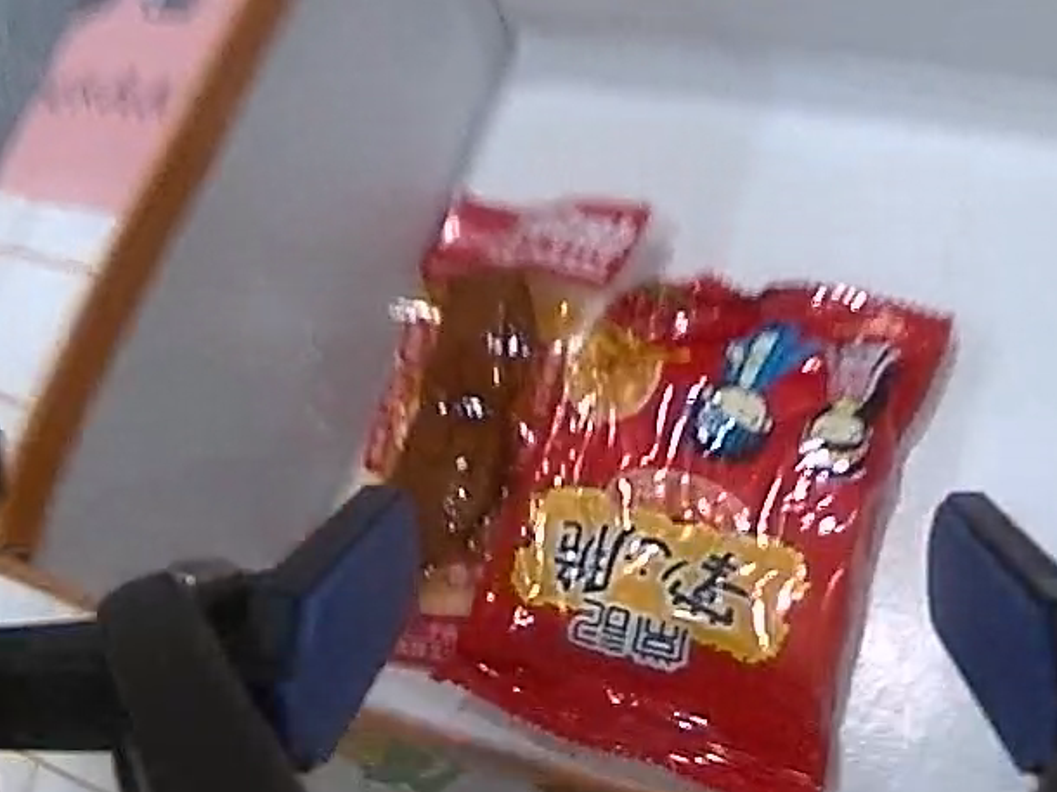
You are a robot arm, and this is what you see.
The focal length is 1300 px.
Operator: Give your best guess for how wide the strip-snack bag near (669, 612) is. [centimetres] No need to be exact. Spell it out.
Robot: Eight centimetres.
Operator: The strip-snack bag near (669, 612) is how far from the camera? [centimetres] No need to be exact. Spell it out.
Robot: Twenty-eight centimetres.
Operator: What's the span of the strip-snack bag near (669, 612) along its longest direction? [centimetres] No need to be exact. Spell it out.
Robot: Twelve centimetres.
